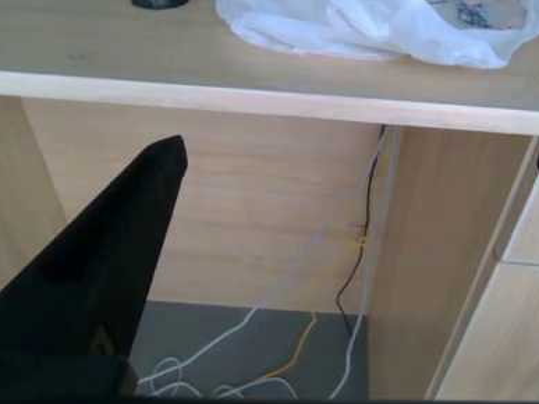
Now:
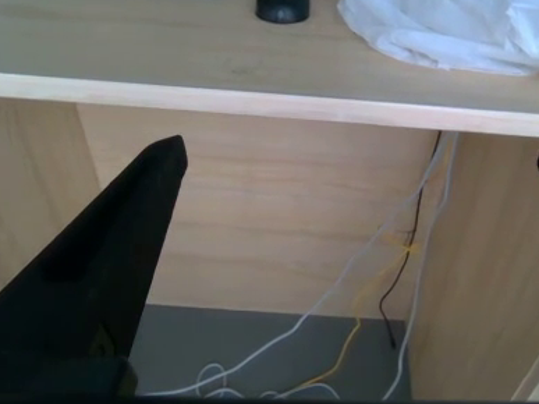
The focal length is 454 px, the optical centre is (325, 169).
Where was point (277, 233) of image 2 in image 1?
[229, 226]
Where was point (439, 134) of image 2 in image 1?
[381, 126]
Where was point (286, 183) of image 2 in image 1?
[232, 175]
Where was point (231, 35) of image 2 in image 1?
[94, 20]
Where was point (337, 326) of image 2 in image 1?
[293, 320]
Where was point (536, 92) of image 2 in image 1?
[385, 77]
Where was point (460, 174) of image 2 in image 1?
[401, 167]
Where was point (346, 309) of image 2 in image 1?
[304, 304]
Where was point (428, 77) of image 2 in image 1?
[276, 61]
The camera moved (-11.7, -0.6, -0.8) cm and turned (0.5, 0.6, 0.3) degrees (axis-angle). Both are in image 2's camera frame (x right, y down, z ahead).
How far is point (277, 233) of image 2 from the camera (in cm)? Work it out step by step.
Match in image 1: (229, 226)
Lens distortion: small
Without the rotation = (229, 226) rotated by (-0.5, -0.6, -0.3) degrees = (224, 231)
Parallax in x = 224 - 277 = -53 px
Pixels from centre = 224 - 325 = -101 px
Depth = (focal length * move right - pixels from centre * move ahead) / parallax = (454 * (-11.7) - (-101) * (-0.8)) / (-53) = (-5311.8 - 80.8) / (-53) = -5392.6 / (-53) = 101.7 cm
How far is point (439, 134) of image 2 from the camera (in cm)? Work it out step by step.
Match in image 1: (381, 126)
Lens distortion: small
Without the rotation = (381, 126) rotated by (-0.5, -0.6, -0.3) degrees = (376, 130)
Parallax in x = 376 - 439 = -63 px
Pixels from centre = 376 - 325 = 51 px
Depth = (focal length * move right - pixels from centre * move ahead) / parallax = (454 * (-11.7) - 51 * (-0.8)) / (-63) = (-5311.8 - (-40.8)) / (-63) = -5271 / (-63) = 83.7 cm
